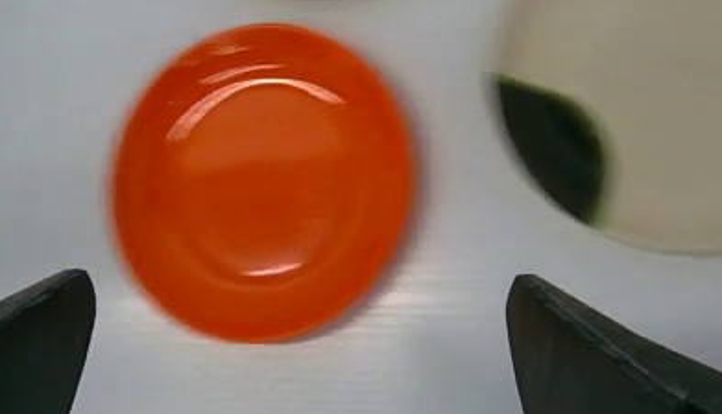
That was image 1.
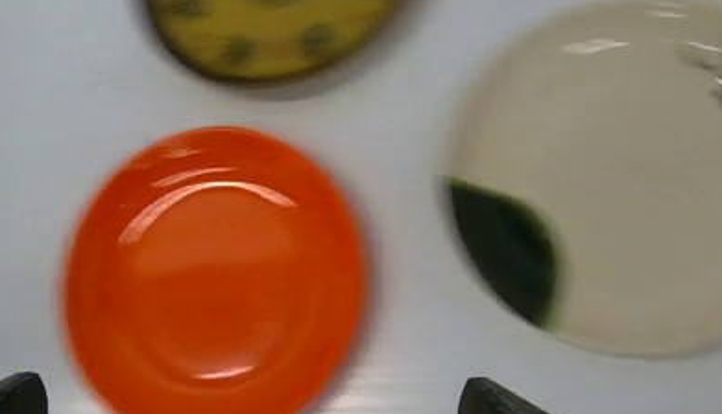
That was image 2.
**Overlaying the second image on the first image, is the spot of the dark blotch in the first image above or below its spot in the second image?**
above

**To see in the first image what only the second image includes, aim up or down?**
up

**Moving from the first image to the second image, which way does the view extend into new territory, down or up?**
up

